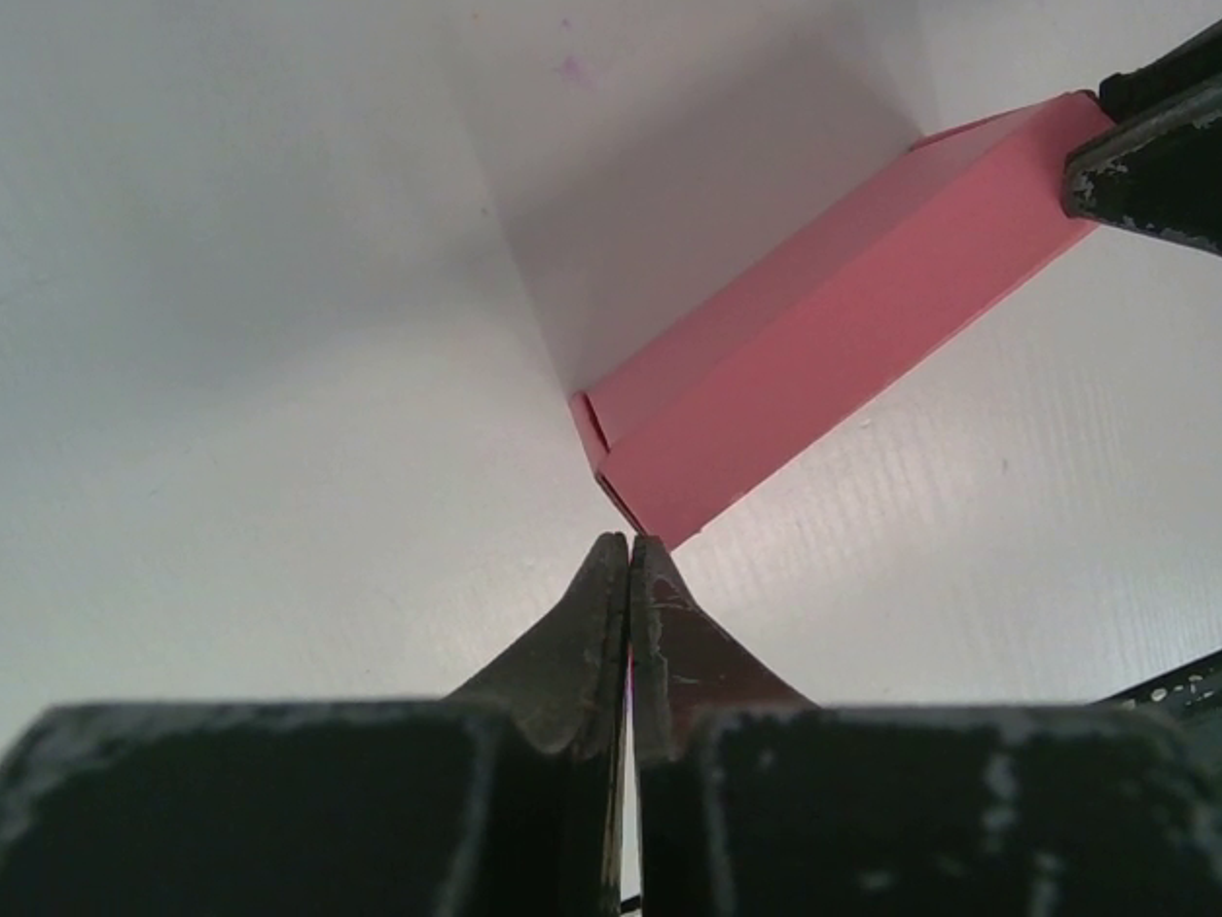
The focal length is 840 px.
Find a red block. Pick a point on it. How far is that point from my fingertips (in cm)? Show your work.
Where the fingertips would meet: pixel (629, 553), depth: about 14.9 cm
Red block: pixel (872, 285), depth: about 16.6 cm
Ahead = object depth - fingertip depth = 16.6 - 14.9 = 1.7 cm
Right of the fingertips: about 4.8 cm
Down from the fingertips: about -5.1 cm
Straight-line distance = sqrt(ahead^2 + right^2 + down^2) = sqrt(1.7^2 + 4.8^2 + (-5.1)^2) = 7.2 cm
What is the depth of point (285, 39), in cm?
21.5
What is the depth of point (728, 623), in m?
0.272
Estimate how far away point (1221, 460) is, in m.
0.283
